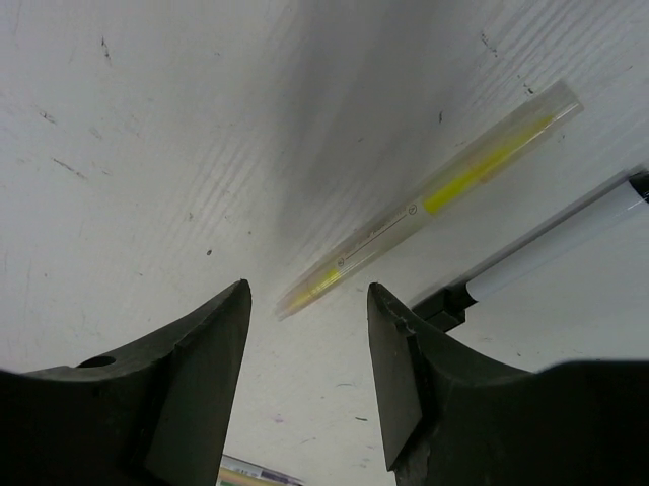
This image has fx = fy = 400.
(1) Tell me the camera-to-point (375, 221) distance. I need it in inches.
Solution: 6 inches
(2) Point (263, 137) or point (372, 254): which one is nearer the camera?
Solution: point (263, 137)
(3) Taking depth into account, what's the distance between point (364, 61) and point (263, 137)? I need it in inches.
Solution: 2 inches
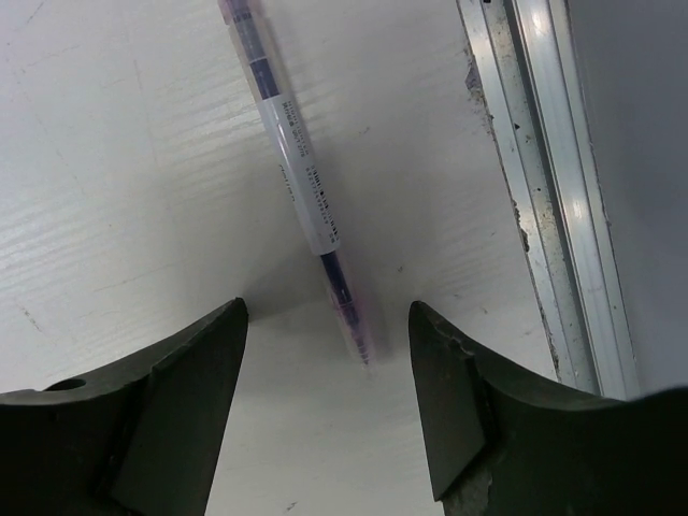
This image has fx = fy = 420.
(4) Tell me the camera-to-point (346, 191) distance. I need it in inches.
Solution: 5 inches
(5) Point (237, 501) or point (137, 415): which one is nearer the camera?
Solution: point (137, 415)
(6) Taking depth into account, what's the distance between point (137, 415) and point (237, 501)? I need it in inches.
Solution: 6 inches
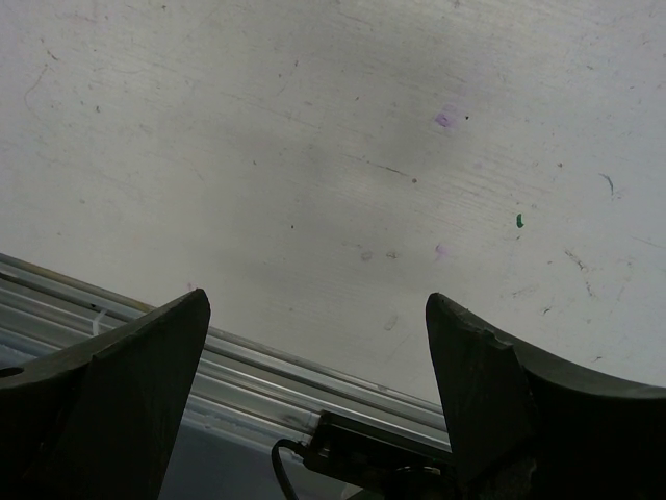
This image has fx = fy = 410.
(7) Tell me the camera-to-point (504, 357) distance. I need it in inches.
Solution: 3 inches
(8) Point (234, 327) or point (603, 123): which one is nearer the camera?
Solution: point (603, 123)
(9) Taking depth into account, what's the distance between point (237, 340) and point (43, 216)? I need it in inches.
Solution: 6 inches
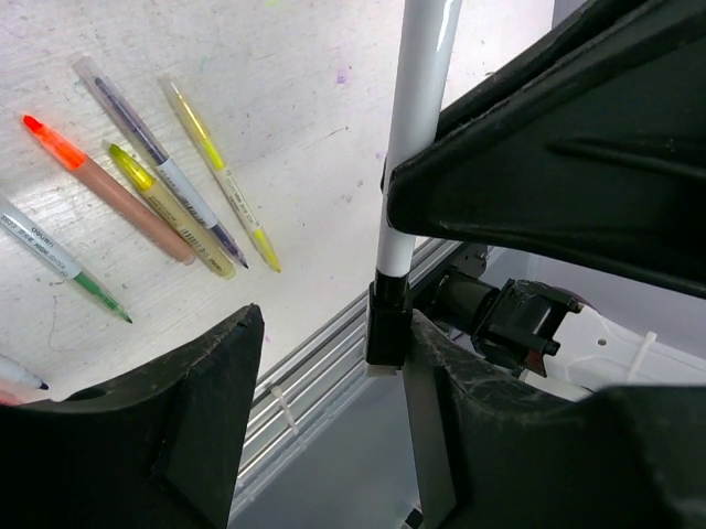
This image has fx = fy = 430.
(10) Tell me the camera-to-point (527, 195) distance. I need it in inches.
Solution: 3 inches
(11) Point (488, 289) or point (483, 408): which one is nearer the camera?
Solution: point (483, 408)
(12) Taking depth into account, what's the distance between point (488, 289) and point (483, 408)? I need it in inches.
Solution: 17 inches
